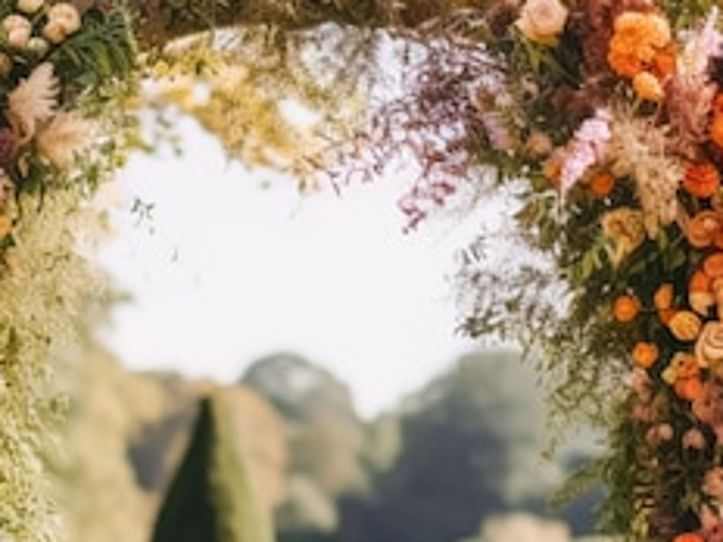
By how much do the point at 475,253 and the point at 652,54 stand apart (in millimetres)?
744

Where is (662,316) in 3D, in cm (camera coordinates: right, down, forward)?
(80, 12, 532)

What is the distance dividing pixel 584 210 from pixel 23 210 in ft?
5.31

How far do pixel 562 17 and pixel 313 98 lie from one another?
90 cm

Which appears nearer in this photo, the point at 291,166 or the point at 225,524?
the point at 291,166

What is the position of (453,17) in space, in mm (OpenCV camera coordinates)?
(256, -711, 5601)

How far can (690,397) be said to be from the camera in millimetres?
5248

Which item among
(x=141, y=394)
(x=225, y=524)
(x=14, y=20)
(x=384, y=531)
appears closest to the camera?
(x=14, y=20)

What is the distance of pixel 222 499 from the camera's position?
1450 centimetres

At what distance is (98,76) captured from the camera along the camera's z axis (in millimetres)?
5728

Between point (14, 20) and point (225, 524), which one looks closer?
point (14, 20)

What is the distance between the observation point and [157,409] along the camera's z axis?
38038mm

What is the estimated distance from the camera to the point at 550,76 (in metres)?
5.43

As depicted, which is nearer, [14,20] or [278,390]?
[14,20]

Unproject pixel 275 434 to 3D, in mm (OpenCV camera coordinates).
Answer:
(-2116, 4036, 48801)

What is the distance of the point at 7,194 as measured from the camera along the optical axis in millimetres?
5678

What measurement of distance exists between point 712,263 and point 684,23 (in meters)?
0.69

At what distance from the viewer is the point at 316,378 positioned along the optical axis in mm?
61254

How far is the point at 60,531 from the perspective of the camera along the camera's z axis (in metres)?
5.91

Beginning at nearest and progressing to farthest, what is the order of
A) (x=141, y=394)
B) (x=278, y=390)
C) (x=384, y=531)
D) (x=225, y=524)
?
(x=225, y=524)
(x=141, y=394)
(x=384, y=531)
(x=278, y=390)

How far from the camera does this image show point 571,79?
214 inches

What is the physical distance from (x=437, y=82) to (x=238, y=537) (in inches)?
364

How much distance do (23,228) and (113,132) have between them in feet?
1.39
